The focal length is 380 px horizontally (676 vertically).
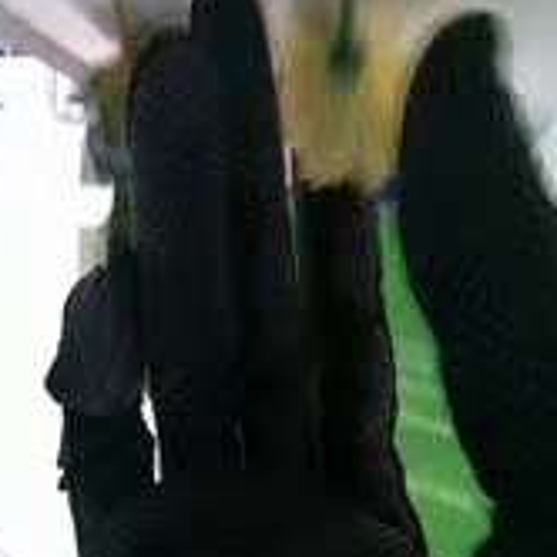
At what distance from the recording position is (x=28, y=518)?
269.7cm

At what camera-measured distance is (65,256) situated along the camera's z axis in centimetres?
256.7

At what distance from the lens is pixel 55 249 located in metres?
2.580

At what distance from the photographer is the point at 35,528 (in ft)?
8.807

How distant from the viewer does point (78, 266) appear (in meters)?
2.552

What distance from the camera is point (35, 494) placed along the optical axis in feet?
8.785

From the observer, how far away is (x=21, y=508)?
8.890 ft
